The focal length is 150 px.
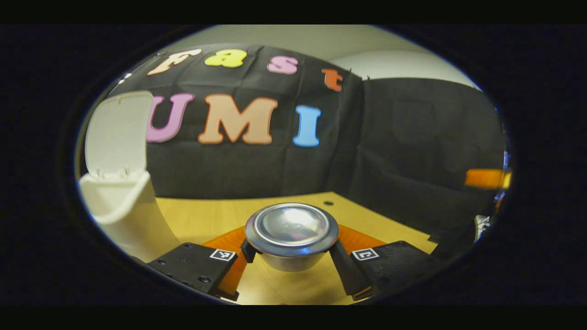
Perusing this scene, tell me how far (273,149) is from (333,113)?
1.413 feet

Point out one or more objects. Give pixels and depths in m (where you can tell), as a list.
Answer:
- pop can (291, 236): 0.099 m
- desktop (380, 224)
- garbage bin (124, 206)

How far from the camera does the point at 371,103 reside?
817mm

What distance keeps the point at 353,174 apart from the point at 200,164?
3.061 feet

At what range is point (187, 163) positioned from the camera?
1.696 ft

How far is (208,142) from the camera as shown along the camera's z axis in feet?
1.766

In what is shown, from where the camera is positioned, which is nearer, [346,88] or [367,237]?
[367,237]

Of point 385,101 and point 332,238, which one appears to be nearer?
point 332,238

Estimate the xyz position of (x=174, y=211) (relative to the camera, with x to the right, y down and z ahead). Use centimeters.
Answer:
(-49.7, 21.6, 42.6)

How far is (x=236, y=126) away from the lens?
0.570 m

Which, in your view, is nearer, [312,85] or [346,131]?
[312,85]

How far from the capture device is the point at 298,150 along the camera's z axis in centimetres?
72.6

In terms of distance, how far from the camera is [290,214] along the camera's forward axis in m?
0.119

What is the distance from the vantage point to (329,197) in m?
0.830

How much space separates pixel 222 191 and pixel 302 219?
24.65 inches

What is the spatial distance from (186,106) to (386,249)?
733mm

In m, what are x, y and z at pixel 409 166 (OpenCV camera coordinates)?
(0.672, -0.003, 0.638)

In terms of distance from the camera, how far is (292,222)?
11.2 cm
